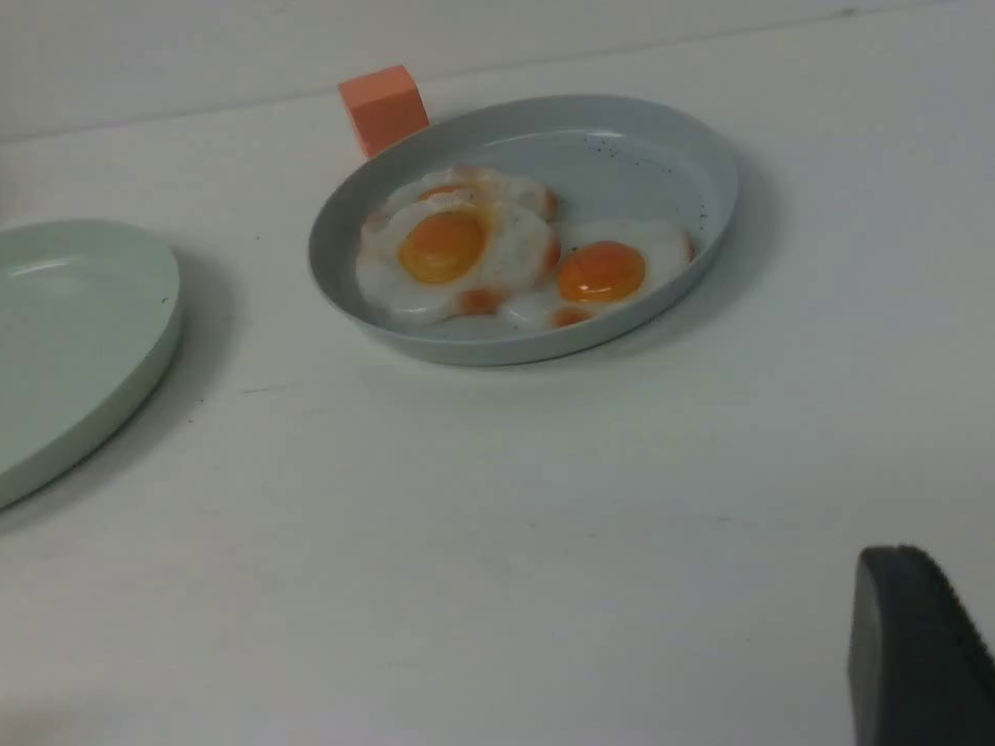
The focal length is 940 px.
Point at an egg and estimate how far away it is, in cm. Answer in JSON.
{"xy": [445, 254], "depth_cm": 39.1}
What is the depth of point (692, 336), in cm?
36.2
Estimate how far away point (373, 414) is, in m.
0.355
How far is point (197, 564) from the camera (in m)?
0.314
